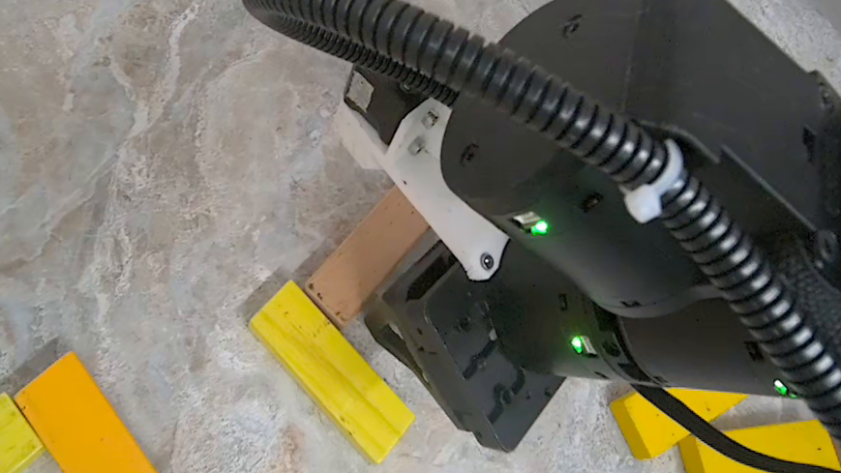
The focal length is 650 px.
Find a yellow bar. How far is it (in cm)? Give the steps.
Pixel: (332, 371)
Opposite edges: (269, 302), (396, 443)
Span in pixels = √((396 − 269)² + (443 − 302)²) = 190 px
True span ≈ 8.8 cm
Distance from the camera = focal length × true span / span in pixels = 650 × 8.8 / 190 = 30.1 cm
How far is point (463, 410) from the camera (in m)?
0.25
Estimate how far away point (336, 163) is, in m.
0.37
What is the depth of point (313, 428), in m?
0.31
